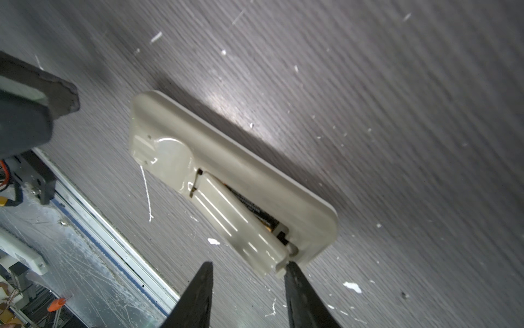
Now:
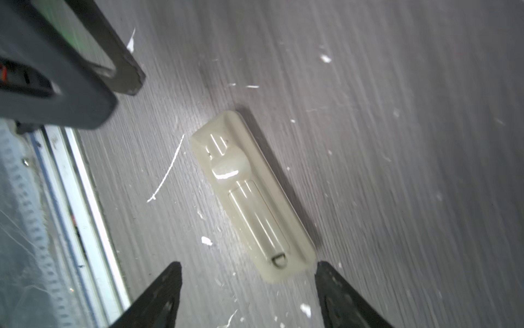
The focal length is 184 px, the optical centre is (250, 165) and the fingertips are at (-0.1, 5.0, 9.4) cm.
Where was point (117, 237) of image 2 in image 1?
[149, 258]
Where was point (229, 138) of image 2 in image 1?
[150, 132]
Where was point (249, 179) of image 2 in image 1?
[200, 170]
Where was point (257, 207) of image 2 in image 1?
[225, 200]
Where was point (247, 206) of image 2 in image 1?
[216, 202]
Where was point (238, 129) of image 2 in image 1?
[158, 112]
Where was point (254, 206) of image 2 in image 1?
[223, 199]
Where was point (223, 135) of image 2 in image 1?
[141, 132]
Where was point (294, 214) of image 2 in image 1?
[281, 180]
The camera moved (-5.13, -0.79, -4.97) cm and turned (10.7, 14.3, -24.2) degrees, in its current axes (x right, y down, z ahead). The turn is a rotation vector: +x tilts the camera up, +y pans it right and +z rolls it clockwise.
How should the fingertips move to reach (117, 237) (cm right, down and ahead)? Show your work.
Same point in image 1: (149, 258)
Lens distortion: small
Corrected for the turn = (149, 258) rotated by (-10.7, -14.3, 24.2) degrees = (9, 253)
Disparity in x = 9 − 117 = -108 px
Pixels from centre = 9 − 250 = -241 px
Depth = (focal length × move right − pixels from centre × move ahead) ÷ disparity = (184 × (-5.13) − (-241) × (-4.97)) ÷ (-108) = (-943.92 − 1197.77) ÷ (-108) = -2141.69 ÷ (-108) = 19.8 cm
Right of the camera ≈ -14.3 cm
Down from the camera ≈ 7.2 cm
From the fingertips = (right, down, depth) − fingertips = (-14.3, 7.2, 19.8) − (-0.1, 5.0, 9.4) = (-14.2, 2.2, 10.4) cm
Would the fingertips close on that exact spot? no
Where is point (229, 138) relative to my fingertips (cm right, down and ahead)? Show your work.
Same point in image 1: (150, 132)
Lens distortion: small
Corrected for the turn = (150, 132) rotated by (-10.7, -14.3, 24.2) degrees = (107, 110)
Disparity in x = 107 − 229 = -122 px
Pixels from centre = 107 − 250 = -143 px
Depth = (focal length × move right − pixels from centre × move ahead) ÷ disparity = (184 × (-5.13) − (-143) × (-4.97)) ÷ (-122) = (-943.92 − 710.71) ÷ (-122) = -1654.63 ÷ (-122) = 13.6 cm
Right of the camera = (x − centre x) × depth ÷ focal length = (229 − 250) × 13.6 ÷ 184 = -1.6 cm
Down from the camera = (y − centre y) × depth ÷ focal length = (138 − 165) × 13.6 ÷ 184 = -2.0 cm
From the fingertips = (right, down, depth) − fingertips = (-1.6, -2.0, 13.6) − (-0.1, 5.0, 9.4) = (-1.5, -7.0, 4.2) cm
Would the fingertips close on that exact spot? no
